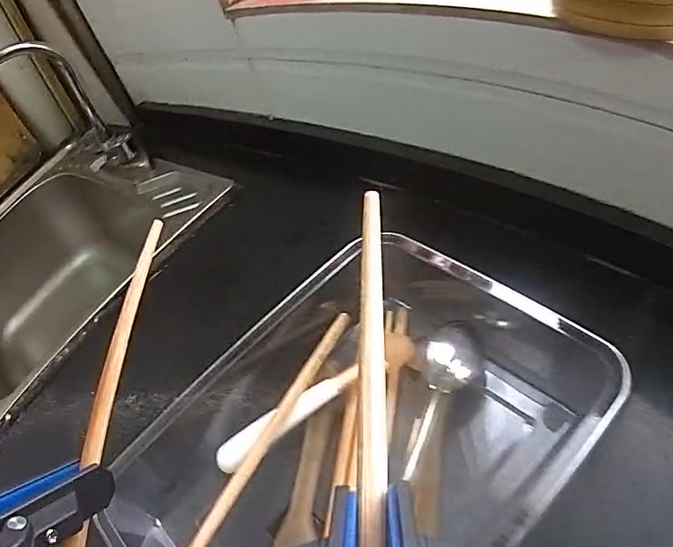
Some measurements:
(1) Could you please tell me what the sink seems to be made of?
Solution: Stainless steel
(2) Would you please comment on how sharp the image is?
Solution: The image is somewhat soft and slightly blurry, though the main objects are still recognisable.
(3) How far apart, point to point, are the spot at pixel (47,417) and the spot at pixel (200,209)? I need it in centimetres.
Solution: 25.1 cm.
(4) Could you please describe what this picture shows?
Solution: A gripper is holding a wooden stick above a clear container of utensils on a black counter, with a sink and another wooden stick to the left.
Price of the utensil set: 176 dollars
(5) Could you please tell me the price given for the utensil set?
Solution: 176 dollars
